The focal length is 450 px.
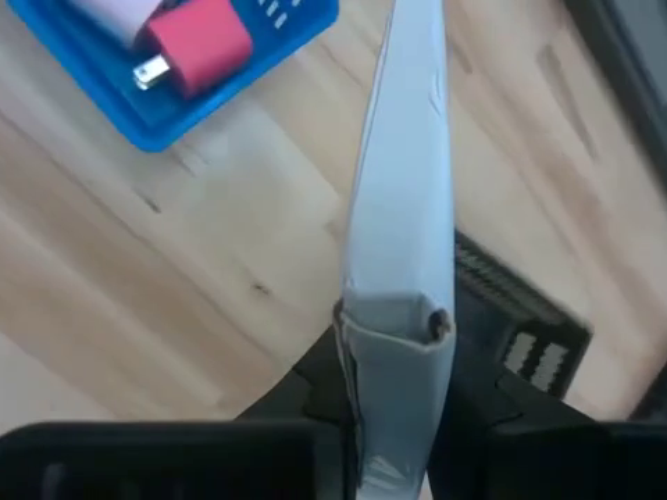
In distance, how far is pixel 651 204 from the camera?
1.292 feet

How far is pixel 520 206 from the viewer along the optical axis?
33.8 cm

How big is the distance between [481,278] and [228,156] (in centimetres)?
18.4

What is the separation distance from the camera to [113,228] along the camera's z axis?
236 mm

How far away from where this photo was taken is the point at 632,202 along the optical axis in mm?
384

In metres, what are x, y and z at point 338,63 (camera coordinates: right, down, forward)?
(0.003, -0.113, 0.274)

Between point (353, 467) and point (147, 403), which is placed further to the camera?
point (147, 403)

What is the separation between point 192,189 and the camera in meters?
0.249

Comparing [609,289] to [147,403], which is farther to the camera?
[609,289]

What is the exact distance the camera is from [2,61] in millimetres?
213

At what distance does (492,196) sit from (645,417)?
263 mm

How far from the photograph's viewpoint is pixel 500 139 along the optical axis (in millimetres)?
326

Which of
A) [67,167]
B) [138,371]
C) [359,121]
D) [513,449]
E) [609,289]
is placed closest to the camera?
[513,449]

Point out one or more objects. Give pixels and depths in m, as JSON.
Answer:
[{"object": "blue basket", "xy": [160, 84], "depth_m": 0.236}]

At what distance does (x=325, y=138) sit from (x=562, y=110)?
20.0cm

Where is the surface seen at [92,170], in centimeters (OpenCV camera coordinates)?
(-12.3, -4.1, 23.1)

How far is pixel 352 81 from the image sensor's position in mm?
278

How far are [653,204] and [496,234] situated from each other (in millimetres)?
180
